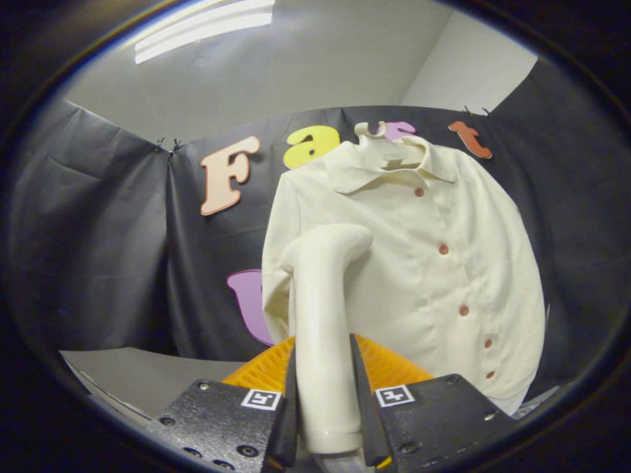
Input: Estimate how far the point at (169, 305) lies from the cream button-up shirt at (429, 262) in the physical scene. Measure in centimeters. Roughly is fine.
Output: About 73cm.
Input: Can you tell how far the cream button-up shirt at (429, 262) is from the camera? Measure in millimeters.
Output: About 243mm.
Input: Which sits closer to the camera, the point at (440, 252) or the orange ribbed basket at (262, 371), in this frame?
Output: The orange ribbed basket at (262, 371).
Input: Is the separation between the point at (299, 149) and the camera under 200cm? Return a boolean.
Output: True
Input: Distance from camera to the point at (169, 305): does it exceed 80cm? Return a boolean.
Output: False
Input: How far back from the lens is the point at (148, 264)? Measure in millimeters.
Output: About 528mm.
